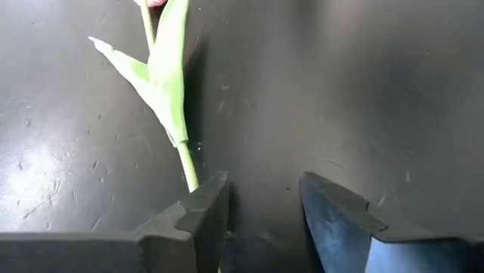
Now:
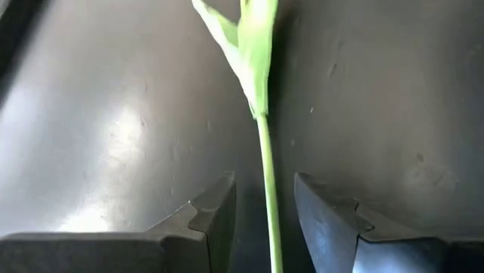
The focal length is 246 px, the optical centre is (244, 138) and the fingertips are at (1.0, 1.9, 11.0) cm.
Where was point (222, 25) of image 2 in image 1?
[130, 62]
